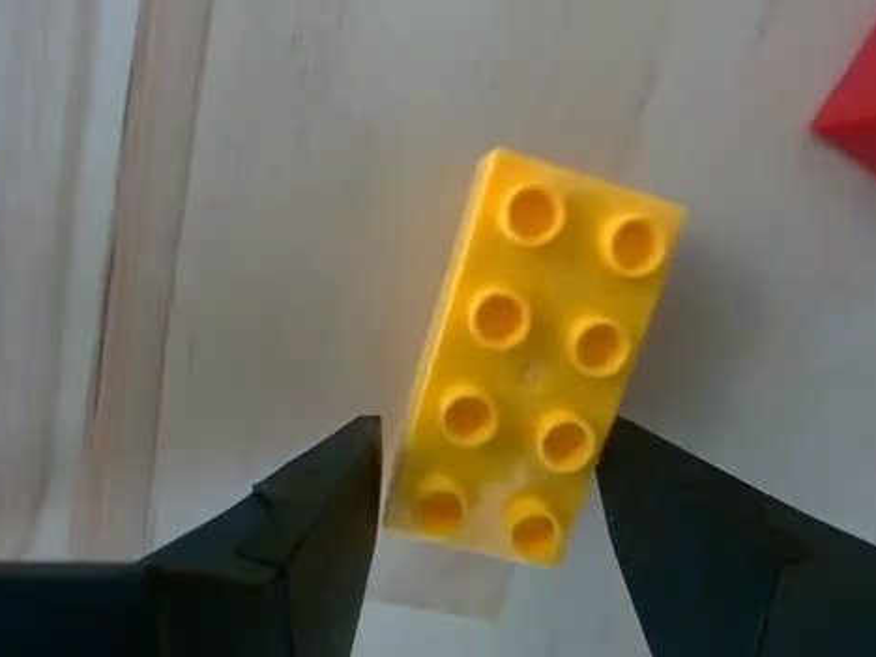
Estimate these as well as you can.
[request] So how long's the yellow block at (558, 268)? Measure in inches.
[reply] It measures roughly 2.4 in.
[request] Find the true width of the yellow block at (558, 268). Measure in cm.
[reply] Roughly 3.0 cm.
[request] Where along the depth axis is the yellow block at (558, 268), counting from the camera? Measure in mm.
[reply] 89 mm or so.
